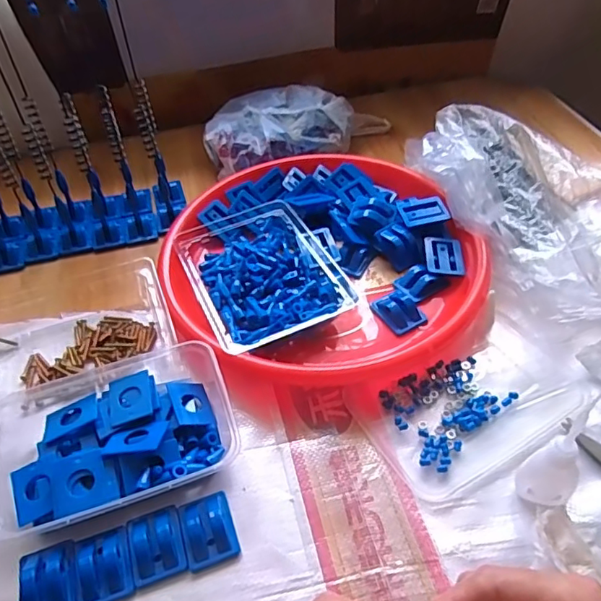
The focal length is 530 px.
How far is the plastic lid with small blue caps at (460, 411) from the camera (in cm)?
40.9
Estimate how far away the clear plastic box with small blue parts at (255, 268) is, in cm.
49.4
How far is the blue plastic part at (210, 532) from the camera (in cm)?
35.1
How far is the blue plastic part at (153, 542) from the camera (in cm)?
34.7
